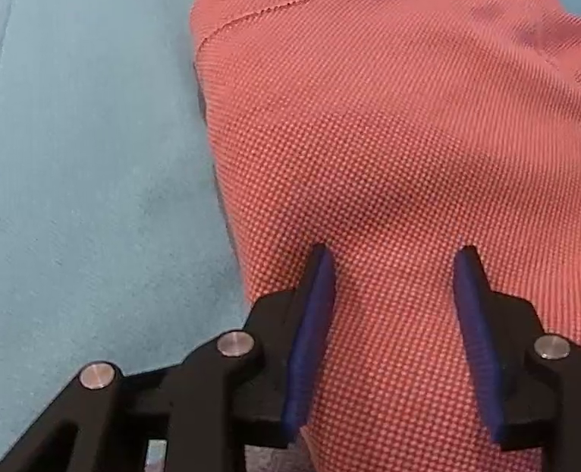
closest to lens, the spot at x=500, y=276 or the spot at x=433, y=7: The spot at x=500, y=276
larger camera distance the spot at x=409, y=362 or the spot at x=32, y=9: The spot at x=32, y=9
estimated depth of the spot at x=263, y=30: 152mm
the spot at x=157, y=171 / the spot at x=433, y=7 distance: 124mm
